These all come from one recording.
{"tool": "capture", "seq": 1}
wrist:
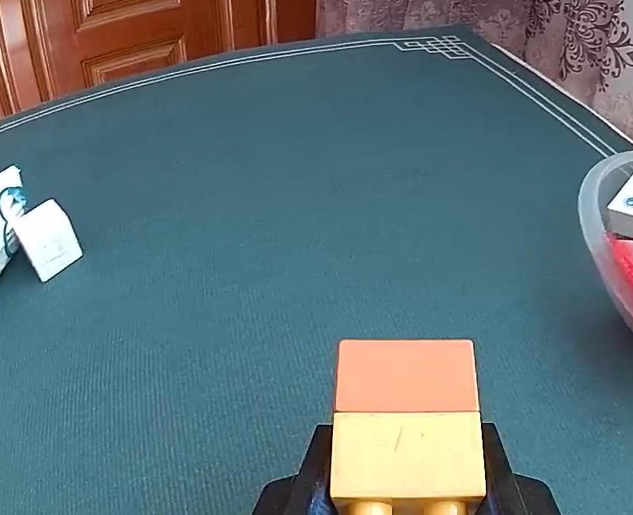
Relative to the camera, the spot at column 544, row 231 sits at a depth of 27 centimetres.
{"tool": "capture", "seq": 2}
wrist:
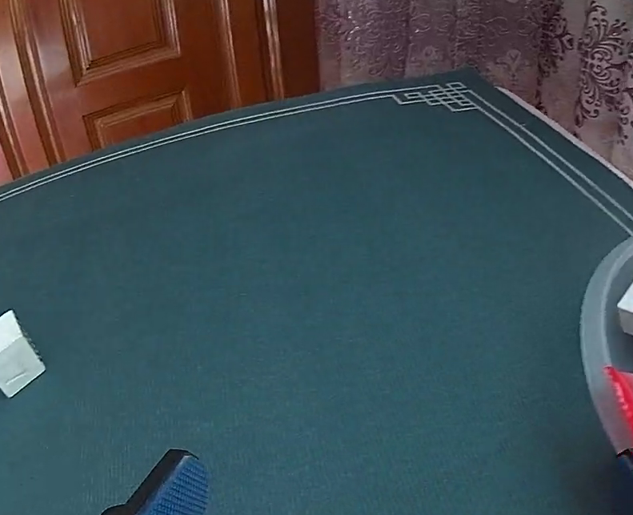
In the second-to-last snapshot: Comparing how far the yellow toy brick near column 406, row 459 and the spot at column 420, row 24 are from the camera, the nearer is the yellow toy brick near column 406, row 459.
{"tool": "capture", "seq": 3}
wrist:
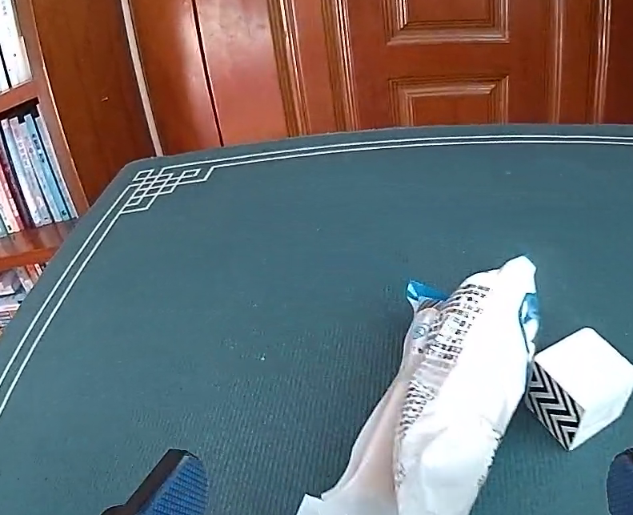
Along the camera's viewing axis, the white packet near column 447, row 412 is 14 centimetres out.
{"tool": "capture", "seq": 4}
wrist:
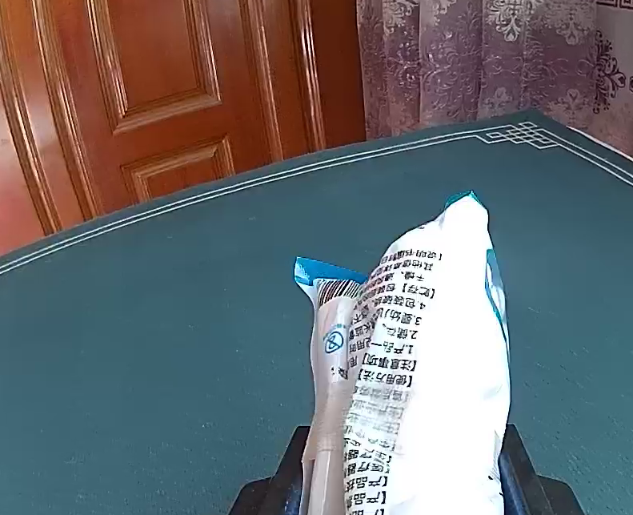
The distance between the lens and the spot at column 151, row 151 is 79 centimetres.
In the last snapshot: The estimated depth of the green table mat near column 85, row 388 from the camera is 26 centimetres.
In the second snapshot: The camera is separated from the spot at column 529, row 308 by 24 centimetres.
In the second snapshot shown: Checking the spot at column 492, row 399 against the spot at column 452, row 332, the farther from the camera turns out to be the spot at column 452, row 332.
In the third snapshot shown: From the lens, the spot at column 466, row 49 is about 69 centimetres away.
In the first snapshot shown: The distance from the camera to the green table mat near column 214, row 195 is 31 centimetres.
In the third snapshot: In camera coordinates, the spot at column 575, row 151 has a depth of 34 centimetres.
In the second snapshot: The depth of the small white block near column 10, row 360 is 23 centimetres.
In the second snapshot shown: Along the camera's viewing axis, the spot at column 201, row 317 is 27 centimetres out.
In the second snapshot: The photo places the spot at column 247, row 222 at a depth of 33 centimetres.
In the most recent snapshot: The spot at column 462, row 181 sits 41 centimetres from the camera.
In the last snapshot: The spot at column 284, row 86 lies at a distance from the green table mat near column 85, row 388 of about 67 centimetres.
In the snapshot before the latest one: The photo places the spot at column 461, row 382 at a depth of 15 centimetres.
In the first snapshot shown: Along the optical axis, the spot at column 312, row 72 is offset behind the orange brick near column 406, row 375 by 35 centimetres.
